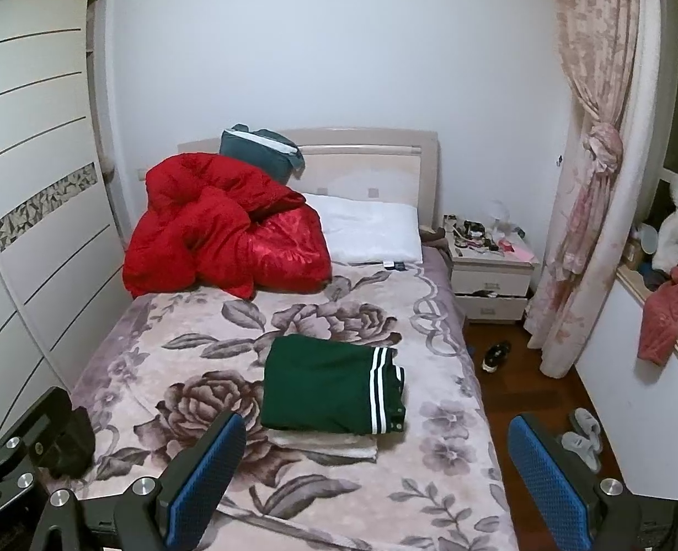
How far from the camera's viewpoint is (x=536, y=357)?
2023 mm

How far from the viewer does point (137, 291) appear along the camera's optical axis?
1672mm

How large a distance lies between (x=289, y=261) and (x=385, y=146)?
997 mm

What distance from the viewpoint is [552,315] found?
187.0cm

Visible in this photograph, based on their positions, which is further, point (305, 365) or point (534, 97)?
point (534, 97)

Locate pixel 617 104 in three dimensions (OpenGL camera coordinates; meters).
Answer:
(1.240, 0.870, -1.031)

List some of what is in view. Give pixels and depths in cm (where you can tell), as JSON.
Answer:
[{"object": "nightstand", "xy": [490, 276], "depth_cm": 211.7}, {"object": "curtain", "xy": [589, 166]}]

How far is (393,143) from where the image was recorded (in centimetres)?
202.1

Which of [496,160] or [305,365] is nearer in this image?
[305,365]

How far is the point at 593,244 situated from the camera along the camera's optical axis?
4.621 ft

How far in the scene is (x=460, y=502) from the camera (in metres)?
0.754

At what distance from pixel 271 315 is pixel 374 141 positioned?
4.116 ft

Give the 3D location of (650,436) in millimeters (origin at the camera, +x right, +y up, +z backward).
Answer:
(1468, -720, -951)

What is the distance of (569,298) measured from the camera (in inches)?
65.08

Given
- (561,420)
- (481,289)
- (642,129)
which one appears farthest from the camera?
(481,289)

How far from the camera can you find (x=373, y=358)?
3.439 ft

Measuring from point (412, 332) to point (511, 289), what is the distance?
3.871 feet

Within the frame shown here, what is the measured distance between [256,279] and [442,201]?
1.380 m
